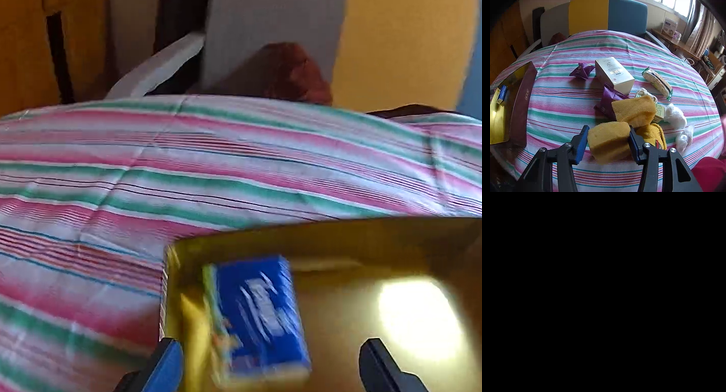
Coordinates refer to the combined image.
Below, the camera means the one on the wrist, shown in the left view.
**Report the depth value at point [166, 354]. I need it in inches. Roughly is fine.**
4in.

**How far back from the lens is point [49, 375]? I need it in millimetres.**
164mm.

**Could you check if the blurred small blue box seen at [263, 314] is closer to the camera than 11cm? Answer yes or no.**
No.

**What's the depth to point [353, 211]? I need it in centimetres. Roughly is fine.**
28cm.

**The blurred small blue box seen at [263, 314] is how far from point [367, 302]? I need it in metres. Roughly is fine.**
0.09m.

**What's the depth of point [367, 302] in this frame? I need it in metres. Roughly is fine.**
0.21m.

